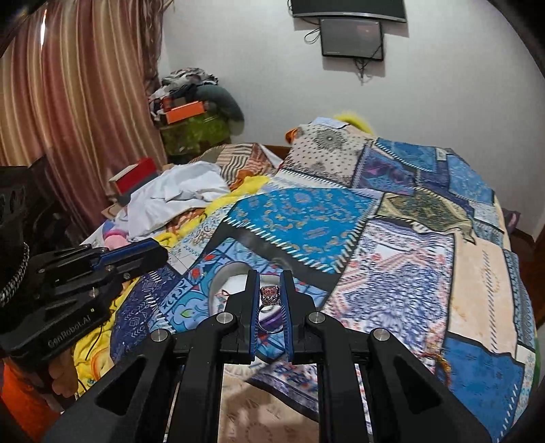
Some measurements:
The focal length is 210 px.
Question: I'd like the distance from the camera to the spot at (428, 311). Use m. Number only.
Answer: 0.164

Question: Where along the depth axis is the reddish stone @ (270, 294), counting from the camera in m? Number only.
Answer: 0.121

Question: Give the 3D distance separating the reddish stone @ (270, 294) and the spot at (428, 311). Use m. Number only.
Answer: 0.188

